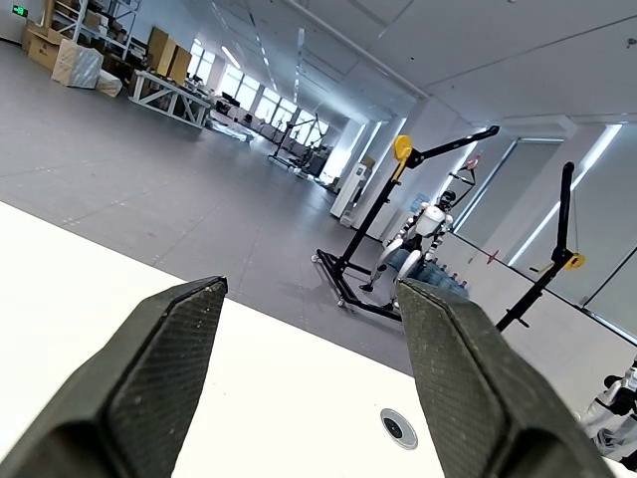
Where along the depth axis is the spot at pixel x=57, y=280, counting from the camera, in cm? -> 33.5 cm.
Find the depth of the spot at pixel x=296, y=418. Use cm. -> 33.8 cm or so.
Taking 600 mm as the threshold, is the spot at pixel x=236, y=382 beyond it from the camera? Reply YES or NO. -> NO
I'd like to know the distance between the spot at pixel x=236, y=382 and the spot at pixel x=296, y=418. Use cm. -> Looks like 7.8 cm.
